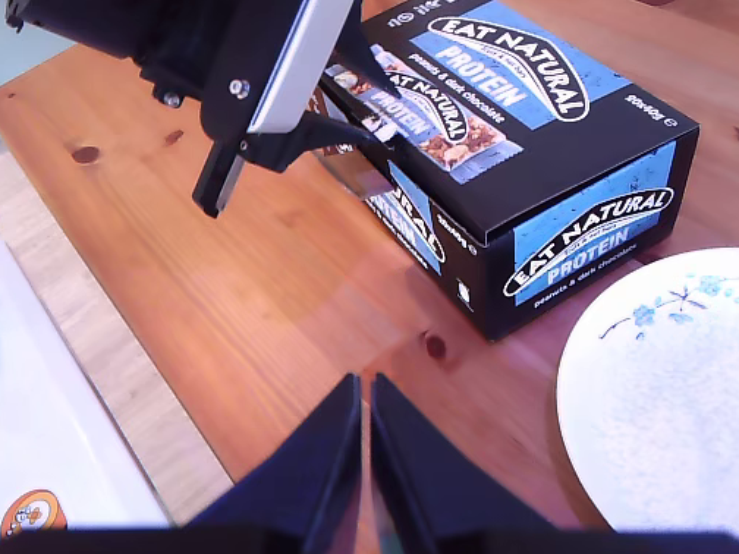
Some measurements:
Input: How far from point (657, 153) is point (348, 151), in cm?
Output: ~18.4 cm.
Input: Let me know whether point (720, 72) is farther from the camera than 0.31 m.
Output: Yes.
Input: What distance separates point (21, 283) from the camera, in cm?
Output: ~50.5 cm.
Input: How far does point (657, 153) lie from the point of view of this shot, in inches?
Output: ~13.7 in.
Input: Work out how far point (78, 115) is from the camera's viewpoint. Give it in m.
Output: ~0.653 m.
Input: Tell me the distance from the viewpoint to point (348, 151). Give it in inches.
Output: ~17.0 in.
